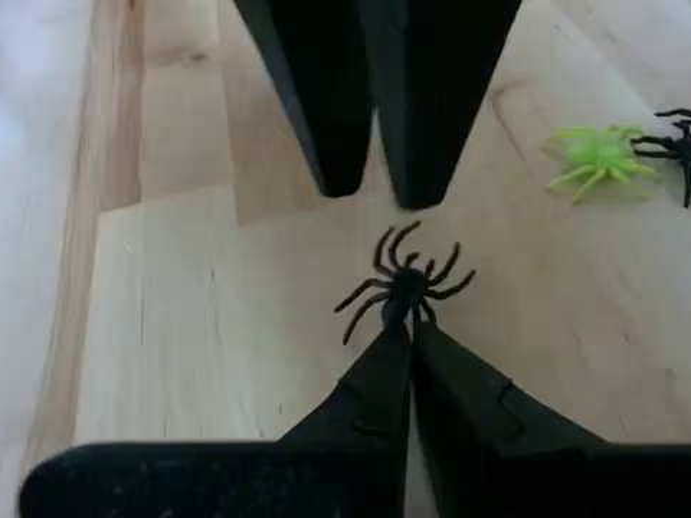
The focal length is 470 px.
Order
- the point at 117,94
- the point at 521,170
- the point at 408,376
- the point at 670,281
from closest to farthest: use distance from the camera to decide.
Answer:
1. the point at 408,376
2. the point at 670,281
3. the point at 521,170
4. the point at 117,94

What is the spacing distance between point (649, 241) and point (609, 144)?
0.033 meters

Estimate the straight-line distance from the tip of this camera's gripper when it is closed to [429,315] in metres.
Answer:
0.008

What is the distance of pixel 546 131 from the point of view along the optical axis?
138 mm

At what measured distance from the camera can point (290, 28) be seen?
8.5 centimetres

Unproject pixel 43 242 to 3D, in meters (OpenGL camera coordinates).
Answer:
(-0.089, 0.005, -0.142)

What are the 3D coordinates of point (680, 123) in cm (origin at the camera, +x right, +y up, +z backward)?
(9.8, 4.0, -13.1)

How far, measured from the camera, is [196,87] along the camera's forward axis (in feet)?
0.568

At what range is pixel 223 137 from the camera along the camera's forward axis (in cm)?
15.7

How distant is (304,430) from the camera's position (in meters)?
0.060

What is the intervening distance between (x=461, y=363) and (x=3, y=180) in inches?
6.35

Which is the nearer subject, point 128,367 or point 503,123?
point 128,367

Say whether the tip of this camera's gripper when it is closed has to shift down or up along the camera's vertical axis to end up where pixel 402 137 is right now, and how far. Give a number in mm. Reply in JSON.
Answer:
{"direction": "up", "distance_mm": 43}

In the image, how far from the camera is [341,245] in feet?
0.414

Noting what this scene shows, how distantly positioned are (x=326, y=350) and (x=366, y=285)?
19mm

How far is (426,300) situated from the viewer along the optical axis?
0.114 meters

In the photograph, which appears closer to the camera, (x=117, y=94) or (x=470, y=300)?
(x=470, y=300)

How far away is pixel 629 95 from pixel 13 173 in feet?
0.665

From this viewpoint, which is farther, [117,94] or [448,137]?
[117,94]

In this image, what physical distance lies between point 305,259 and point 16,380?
0.077 metres

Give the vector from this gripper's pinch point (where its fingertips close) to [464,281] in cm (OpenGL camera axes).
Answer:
(1.4, 1.4, -0.7)

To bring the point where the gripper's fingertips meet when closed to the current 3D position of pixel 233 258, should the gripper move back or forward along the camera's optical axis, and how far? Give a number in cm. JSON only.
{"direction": "forward", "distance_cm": 2.0}

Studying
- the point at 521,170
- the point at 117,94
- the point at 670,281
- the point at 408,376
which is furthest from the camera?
the point at 117,94

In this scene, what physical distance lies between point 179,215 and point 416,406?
9.0cm

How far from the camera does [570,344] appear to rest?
0.337 feet

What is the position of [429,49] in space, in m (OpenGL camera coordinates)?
(0.014, 0.035, -0.078)

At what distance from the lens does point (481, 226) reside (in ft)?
0.404
